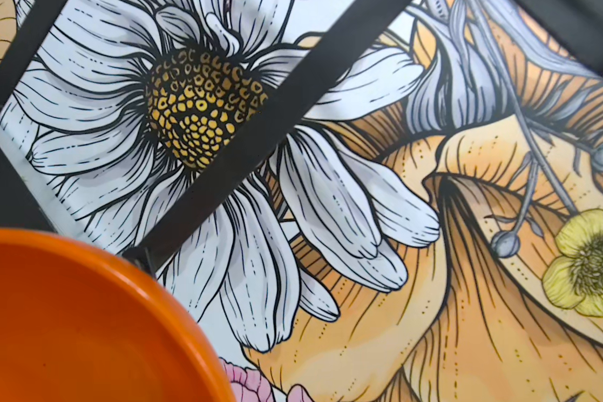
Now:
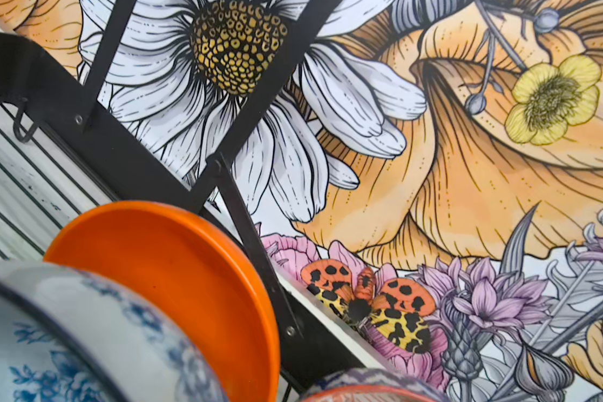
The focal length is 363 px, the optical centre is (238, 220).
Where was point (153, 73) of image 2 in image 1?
[93, 121]
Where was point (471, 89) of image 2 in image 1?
[500, 224]
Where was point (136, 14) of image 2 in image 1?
[81, 44]
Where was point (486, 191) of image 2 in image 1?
[509, 362]
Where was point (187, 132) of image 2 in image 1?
[123, 202]
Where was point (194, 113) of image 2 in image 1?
[136, 181]
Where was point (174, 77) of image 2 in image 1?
[118, 131]
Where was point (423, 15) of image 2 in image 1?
[447, 118]
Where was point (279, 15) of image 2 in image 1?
[261, 82]
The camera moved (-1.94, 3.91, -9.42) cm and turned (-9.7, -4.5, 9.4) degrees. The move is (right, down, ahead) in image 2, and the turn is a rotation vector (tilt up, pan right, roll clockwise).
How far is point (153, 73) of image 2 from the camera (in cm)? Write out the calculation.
Match in image 1: (93, 121)
Lens distortion: small, but non-square pixels can throw off triangulation
Depth by eye ≈ 37.5 cm
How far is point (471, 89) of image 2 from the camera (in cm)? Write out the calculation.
Match in image 1: (500, 224)
Lens distortion: small, but non-square pixels can throw off triangulation
Depth by eye ≈ 29.4 cm
